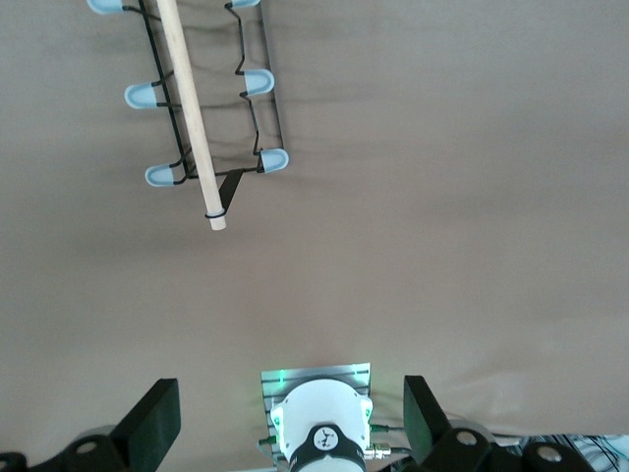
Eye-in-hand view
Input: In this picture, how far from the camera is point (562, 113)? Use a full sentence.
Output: From the look of it, point (562, 113) is 514 mm from the camera.
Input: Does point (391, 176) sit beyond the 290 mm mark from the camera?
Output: Yes
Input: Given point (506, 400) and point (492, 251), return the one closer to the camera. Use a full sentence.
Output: Weighing point (506, 400) against point (492, 251) for camera distance, the nearer is point (492, 251).
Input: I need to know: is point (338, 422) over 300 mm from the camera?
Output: Yes
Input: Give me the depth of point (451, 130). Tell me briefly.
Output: The depth at point (451, 130) is 510 mm.
